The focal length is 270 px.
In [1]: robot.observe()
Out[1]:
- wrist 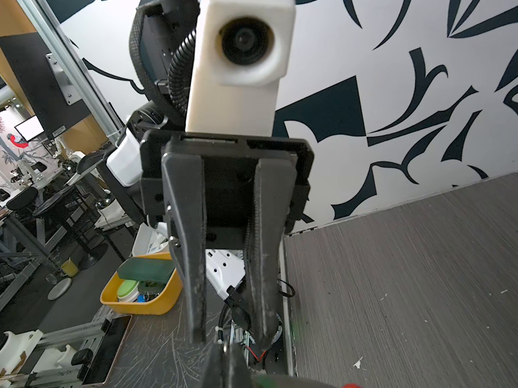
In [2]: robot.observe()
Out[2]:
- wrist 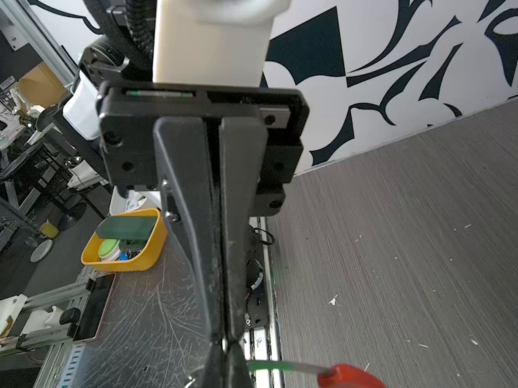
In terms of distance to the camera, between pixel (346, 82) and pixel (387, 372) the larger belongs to pixel (346, 82).
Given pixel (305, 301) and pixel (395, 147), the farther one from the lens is pixel (395, 147).
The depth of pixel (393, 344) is 411 mm.
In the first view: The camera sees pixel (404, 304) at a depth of 500 mm.
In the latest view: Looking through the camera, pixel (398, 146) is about 659 mm away.
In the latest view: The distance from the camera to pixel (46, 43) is 511 mm.
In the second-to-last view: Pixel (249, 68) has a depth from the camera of 112 mm.
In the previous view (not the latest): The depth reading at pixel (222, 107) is 141 mm.
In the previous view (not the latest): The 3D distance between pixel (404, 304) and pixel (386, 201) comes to 319 mm.
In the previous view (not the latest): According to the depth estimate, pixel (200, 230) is 117 mm from the camera.
